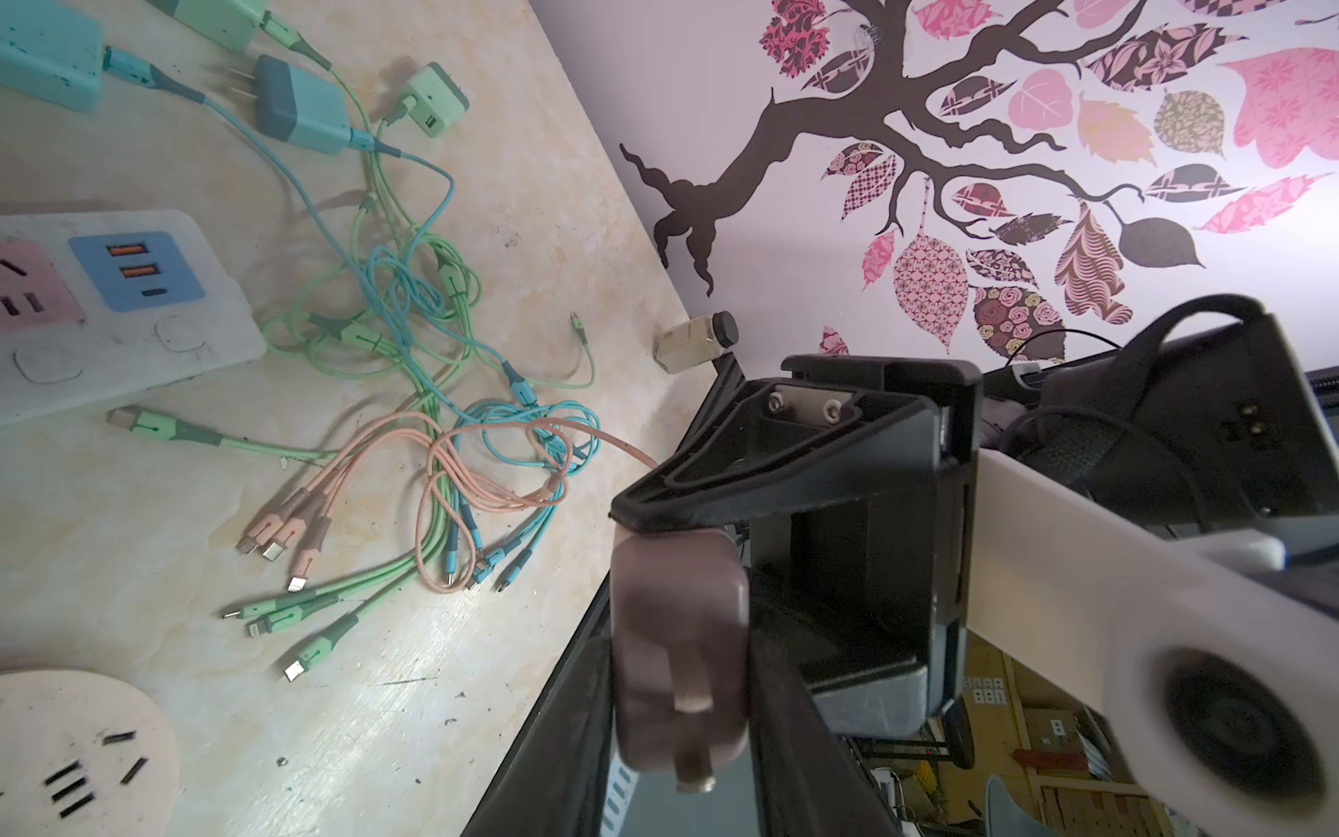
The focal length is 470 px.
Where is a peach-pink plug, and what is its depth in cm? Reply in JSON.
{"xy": [681, 644], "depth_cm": 8.6}
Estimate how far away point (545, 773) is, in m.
0.062
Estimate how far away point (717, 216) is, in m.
0.747
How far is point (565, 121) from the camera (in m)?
0.600
